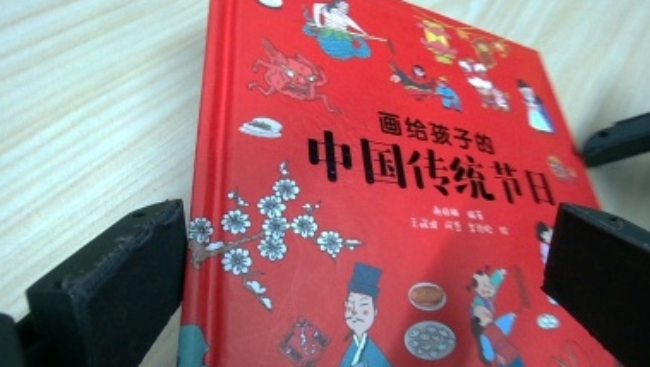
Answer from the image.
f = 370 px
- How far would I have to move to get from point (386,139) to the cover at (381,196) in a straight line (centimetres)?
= 2.4
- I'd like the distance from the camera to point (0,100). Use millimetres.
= 150
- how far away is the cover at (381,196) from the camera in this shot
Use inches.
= 4.4
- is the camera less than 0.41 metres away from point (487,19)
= yes
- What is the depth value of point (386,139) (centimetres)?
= 12.5
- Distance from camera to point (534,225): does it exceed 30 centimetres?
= no
